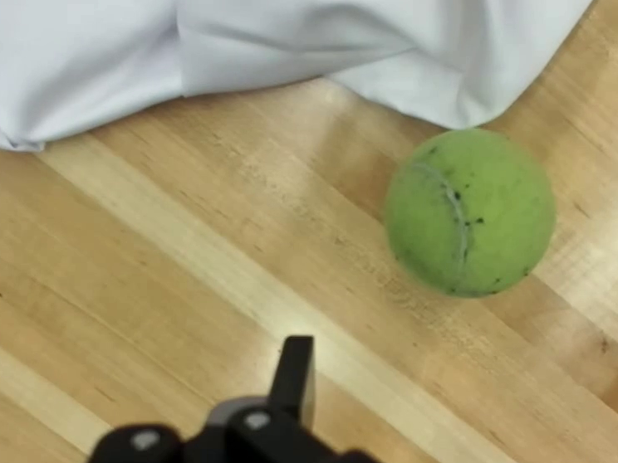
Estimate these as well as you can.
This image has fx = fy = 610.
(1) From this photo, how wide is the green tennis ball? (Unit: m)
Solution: 0.060 meters
